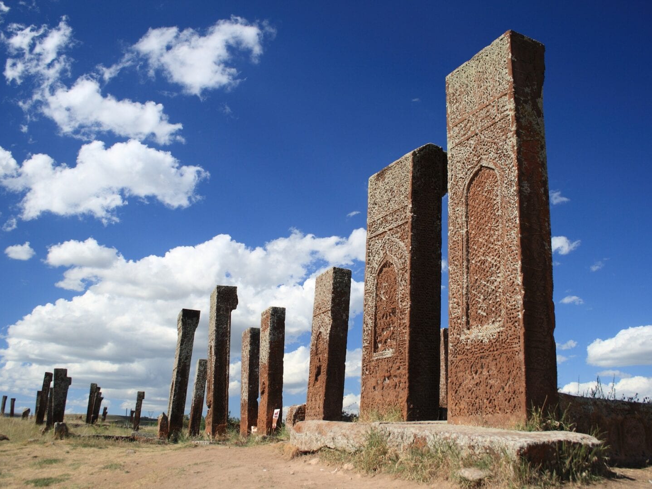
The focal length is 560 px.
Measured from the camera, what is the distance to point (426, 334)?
6.68m

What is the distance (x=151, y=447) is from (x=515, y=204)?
30.7ft

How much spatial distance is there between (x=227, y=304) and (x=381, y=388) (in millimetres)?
8158

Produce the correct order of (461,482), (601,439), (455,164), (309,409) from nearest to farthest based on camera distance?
1. (461,482)
2. (601,439)
3. (455,164)
4. (309,409)

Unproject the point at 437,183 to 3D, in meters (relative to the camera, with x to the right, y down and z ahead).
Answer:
(1.44, -0.79, 7.25)

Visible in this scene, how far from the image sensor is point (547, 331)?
195 inches

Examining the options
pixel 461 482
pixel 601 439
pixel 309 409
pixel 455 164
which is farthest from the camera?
pixel 309 409

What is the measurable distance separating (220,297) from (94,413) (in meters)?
17.5

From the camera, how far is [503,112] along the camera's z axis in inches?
223

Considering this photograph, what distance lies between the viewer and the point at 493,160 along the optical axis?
5.65 m

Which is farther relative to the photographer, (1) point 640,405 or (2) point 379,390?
(2) point 379,390

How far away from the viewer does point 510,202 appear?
17.4 ft

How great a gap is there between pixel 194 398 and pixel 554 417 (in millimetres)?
11631

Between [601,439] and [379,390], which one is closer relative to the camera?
[601,439]

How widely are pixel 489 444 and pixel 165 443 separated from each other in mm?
10017

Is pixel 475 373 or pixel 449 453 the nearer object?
pixel 449 453

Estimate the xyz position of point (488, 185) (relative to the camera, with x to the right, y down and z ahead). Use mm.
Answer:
(1649, -598, 5675)

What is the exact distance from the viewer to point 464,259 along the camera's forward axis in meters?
5.75

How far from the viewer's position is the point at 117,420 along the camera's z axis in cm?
3629

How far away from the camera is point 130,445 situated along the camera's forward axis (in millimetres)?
11788

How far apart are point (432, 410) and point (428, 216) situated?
2352 millimetres

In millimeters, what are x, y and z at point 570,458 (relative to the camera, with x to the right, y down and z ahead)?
(1638, 1435, 3757)

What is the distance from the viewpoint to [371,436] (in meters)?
5.00
